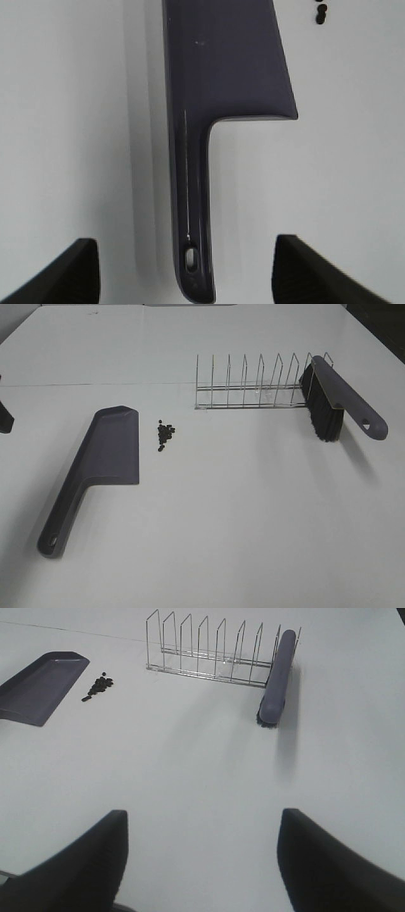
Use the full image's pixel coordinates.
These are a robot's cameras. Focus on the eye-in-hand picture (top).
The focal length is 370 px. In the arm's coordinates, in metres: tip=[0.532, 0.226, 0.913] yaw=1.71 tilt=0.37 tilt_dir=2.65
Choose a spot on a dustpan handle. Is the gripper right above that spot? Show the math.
Dustpan handle: at (197, 220)
Where the gripper would land: (127, 189)
Error right in the image ≈ 0.057 m
Error up in the image ≈ -0.026 m
Image right, in the arm's axes = (cos(yaw), sin(yaw)) = (cos(1.71), sin(1.71)) = (-0.139, 0.990)
Image up, in the arm's axes = (-sin(yaw), cos(yaw)) = (-0.990, -0.139)
Move = error right × image right + error up × image up = 0.057 × (-0.139, 0.990) + (-0.026) × (-0.990, -0.139) = (0.018, 0.060) m
Target = tip + move = (0.532, 0.226) + (0.018, 0.060) = (0.550, 0.286) m
Length of the move = √(0.018² + 0.060²) = 0.063 m
Lined up (within 0.02 m)? 0.063 ≥ 0.02, so no
